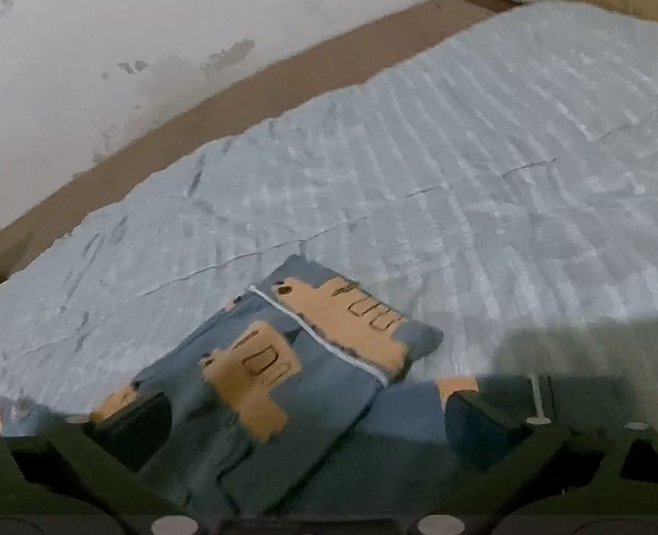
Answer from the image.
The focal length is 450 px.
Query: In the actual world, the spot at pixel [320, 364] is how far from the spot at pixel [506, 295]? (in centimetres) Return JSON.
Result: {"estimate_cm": 9.3}
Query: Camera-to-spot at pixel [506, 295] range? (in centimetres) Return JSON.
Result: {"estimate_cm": 20.3}
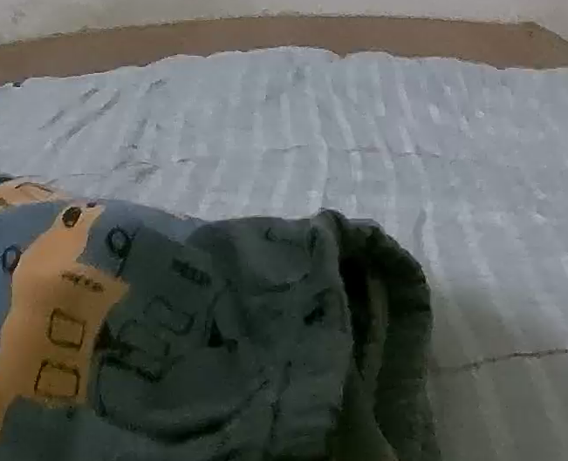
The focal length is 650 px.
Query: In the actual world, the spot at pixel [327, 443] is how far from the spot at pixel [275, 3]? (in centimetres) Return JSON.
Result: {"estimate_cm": 141.9}
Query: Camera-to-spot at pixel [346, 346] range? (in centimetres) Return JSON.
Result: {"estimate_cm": 15.4}
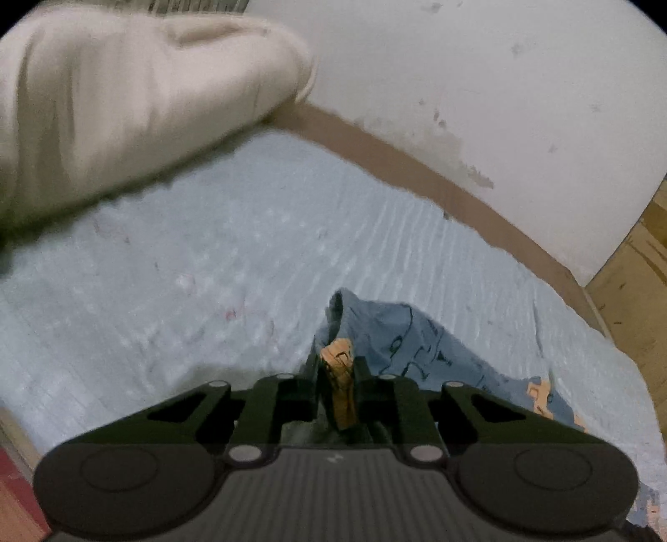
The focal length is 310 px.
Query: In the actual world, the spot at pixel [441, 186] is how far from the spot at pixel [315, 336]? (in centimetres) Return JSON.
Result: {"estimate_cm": 103.2}
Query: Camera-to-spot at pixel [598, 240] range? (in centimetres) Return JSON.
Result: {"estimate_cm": 115.0}
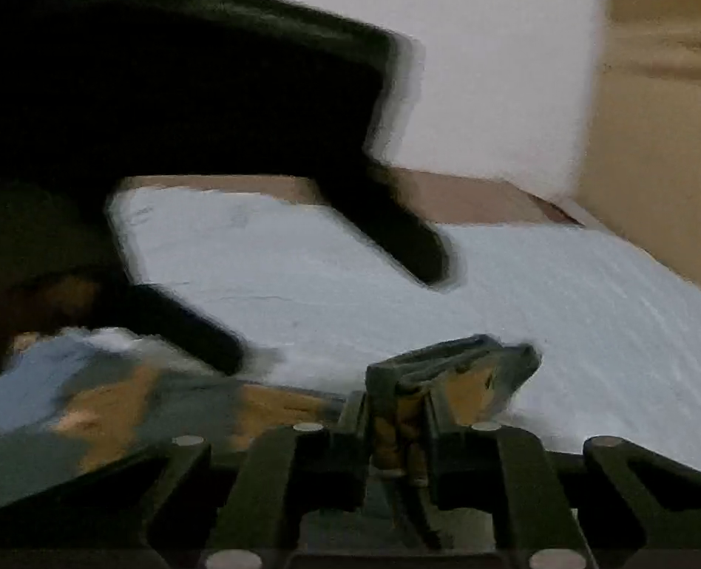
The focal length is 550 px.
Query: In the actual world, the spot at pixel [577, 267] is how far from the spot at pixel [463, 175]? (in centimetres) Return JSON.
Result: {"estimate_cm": 98.7}
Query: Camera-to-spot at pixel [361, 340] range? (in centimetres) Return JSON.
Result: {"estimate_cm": 41.9}
